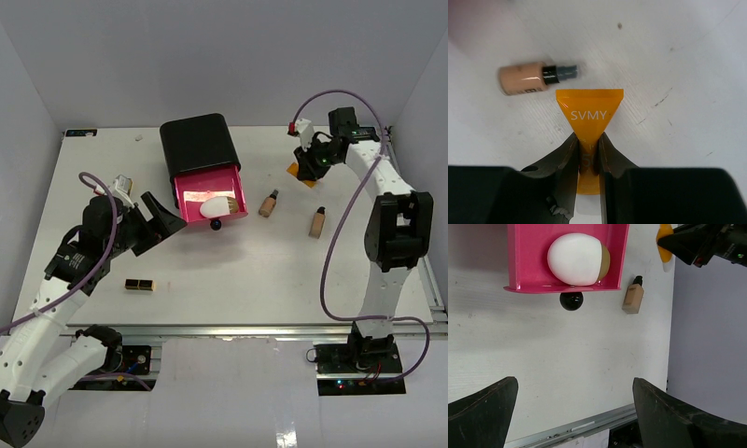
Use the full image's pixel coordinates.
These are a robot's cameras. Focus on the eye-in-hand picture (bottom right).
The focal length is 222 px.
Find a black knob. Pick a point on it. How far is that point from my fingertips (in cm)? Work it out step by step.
Where the fingertips would meet: pixel (574, 382), depth ≈ 14.9 cm
Black knob: pixel (571, 300), depth ≈ 27.7 cm
Ahead = object depth - fingertip depth = 27.7 - 14.9 = 12.8 cm
Right of the fingertips ≈ -0.8 cm
Down from the fingertips ≈ -8.7 cm
Distance = sqrt(ahead^2 + right^2 + down^2) = sqrt(12.8^2 + (-0.8)^2 + (-8.7)^2) = 15.5 cm
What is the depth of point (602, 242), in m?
0.304
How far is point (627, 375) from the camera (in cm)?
59.6
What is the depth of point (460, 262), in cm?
29.1
